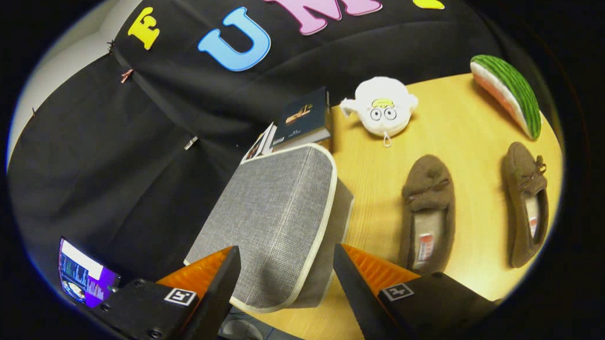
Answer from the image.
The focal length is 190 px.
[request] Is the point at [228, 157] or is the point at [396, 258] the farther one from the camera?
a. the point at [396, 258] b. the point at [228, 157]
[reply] b.
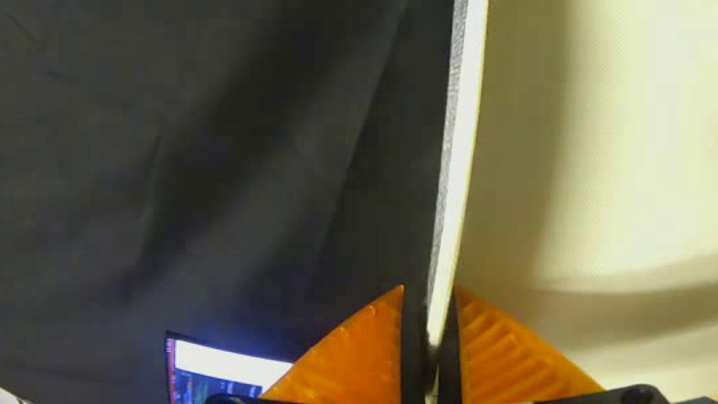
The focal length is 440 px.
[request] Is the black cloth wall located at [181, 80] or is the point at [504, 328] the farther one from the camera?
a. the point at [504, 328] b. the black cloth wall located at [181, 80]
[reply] b.
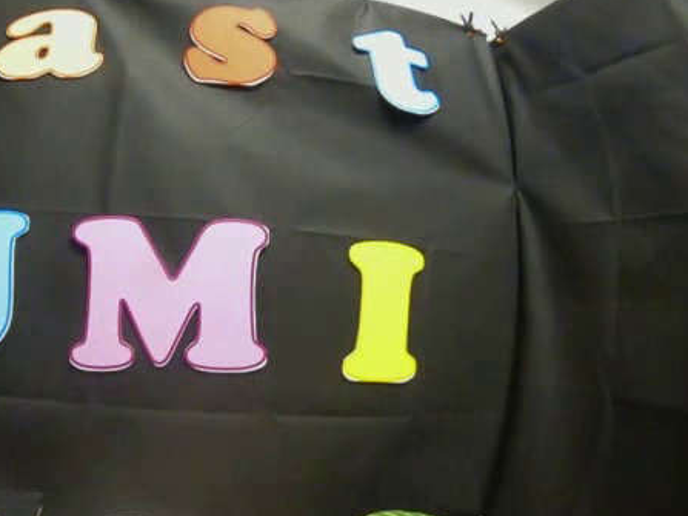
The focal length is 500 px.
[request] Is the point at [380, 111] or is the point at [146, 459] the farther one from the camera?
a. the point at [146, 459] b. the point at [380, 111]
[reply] b.
